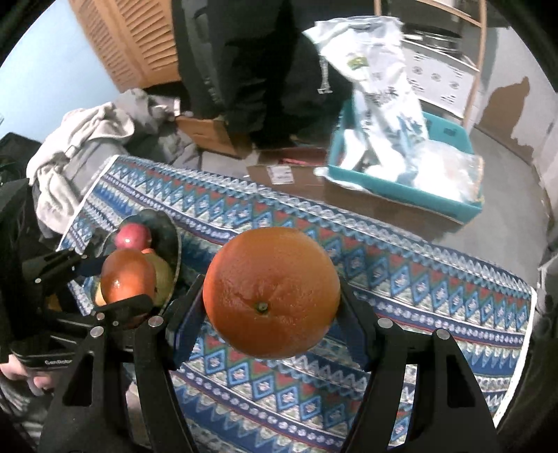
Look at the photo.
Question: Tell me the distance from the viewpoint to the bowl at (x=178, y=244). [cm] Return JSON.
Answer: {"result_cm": 29.7}

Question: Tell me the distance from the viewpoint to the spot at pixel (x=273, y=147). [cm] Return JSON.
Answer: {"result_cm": 79.1}

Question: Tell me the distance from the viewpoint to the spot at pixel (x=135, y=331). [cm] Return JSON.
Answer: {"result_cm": 6.9}

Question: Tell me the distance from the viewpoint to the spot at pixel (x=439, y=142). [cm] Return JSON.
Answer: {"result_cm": 29.5}

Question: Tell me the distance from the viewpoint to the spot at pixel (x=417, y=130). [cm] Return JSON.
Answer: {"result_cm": 36.8}

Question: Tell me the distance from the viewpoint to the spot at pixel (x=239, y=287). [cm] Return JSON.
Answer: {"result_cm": 8.6}

